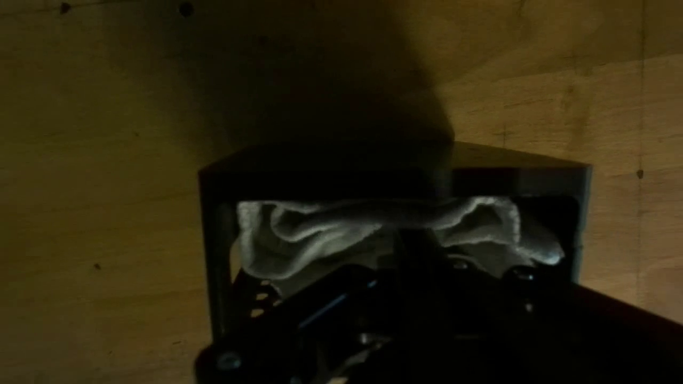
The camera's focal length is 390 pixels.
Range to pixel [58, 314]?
27.1 cm
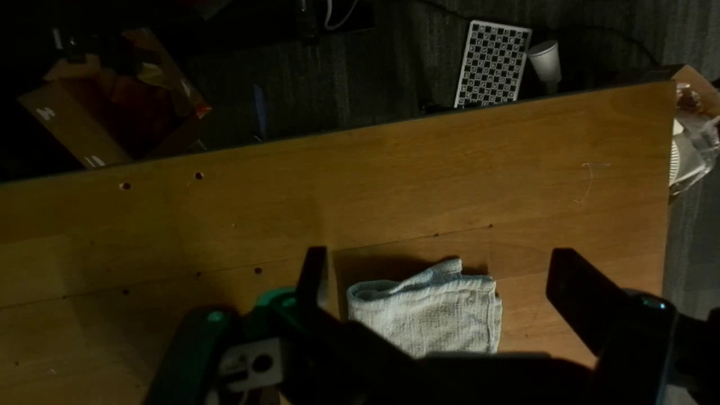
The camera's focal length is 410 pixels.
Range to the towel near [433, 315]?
52.3 cm
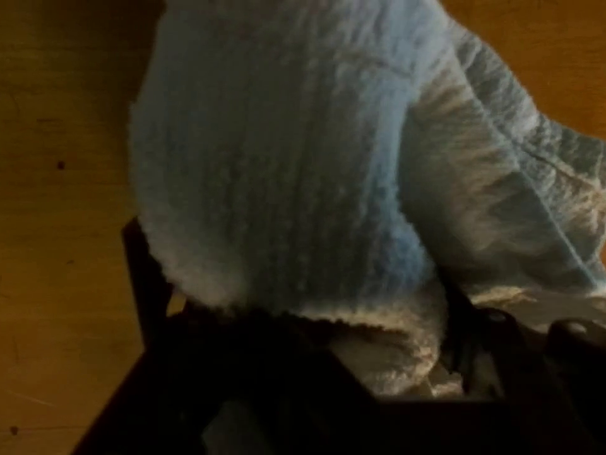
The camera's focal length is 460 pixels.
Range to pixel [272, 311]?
12.5 cm
